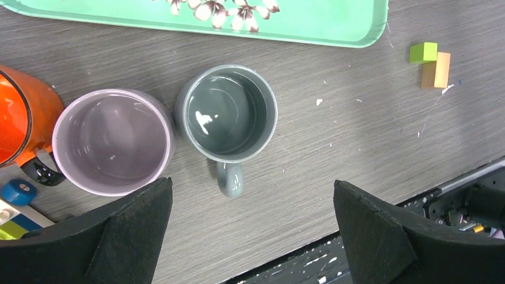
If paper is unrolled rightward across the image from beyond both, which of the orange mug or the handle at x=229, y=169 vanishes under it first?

The orange mug.

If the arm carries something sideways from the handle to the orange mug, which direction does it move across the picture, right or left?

Left.

